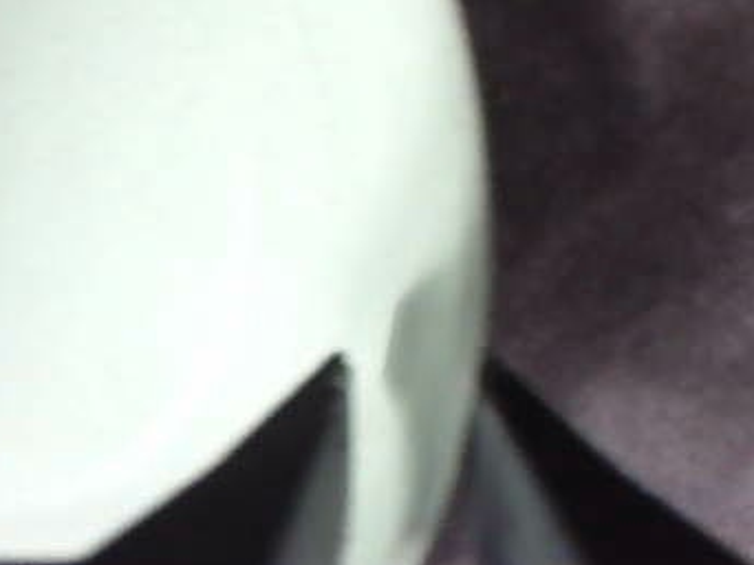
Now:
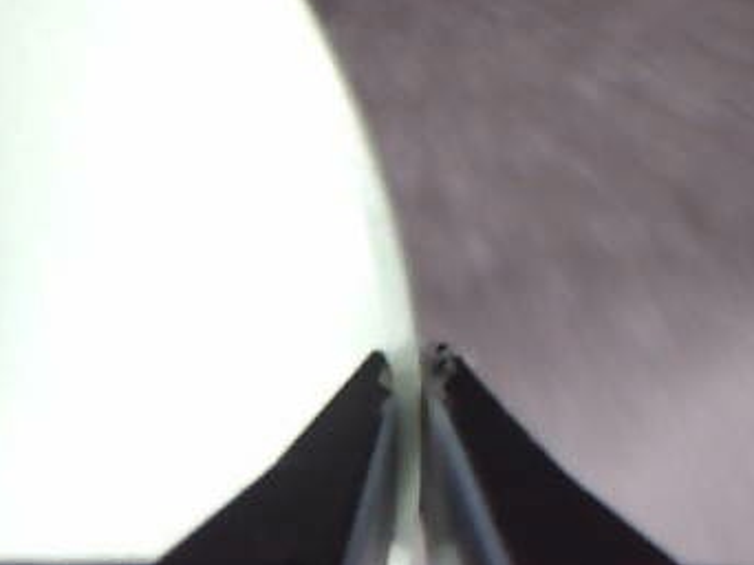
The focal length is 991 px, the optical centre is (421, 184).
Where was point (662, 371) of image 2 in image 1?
out of view
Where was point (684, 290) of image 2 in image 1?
out of view
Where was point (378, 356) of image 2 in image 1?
on the gripper
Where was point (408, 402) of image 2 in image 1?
on the gripper
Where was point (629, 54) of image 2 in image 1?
out of view
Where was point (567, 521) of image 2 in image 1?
on the gripper
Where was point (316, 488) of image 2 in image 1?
on the gripper
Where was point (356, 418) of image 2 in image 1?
on the gripper
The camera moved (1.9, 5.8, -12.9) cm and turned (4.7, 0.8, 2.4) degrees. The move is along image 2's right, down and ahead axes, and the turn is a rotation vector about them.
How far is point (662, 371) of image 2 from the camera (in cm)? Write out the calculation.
Same point in image 1: out of view, so can't triangulate
Estimated depth ≈ 25.6 cm
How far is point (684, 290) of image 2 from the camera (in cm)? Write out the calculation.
Same point in image 1: out of view, so can't triangulate
Estimated depth ≈ 25.3 cm
